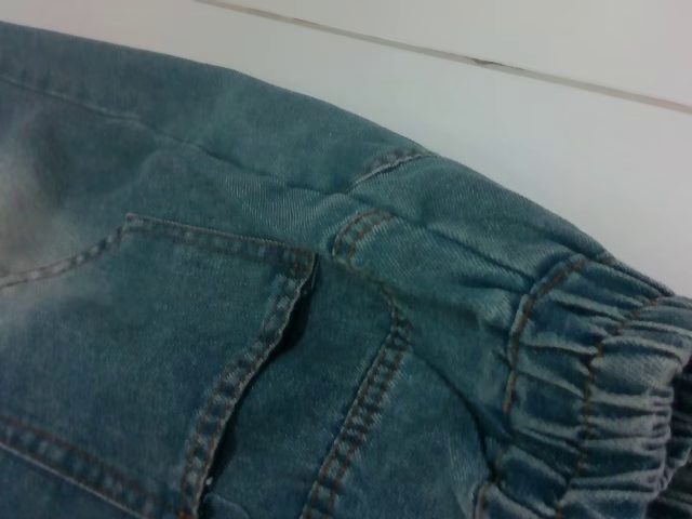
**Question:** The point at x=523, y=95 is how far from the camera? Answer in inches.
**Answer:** Approximately 11.8 inches.

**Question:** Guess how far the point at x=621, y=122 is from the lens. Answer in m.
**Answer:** Approximately 0.281 metres.

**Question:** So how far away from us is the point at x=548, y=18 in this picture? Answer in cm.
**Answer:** Approximately 31.4 centimetres.

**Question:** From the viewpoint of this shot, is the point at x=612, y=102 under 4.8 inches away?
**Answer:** No.

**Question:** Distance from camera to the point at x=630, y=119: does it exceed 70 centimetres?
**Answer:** No.

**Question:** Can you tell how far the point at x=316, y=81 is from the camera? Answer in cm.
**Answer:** Approximately 33.1 centimetres.

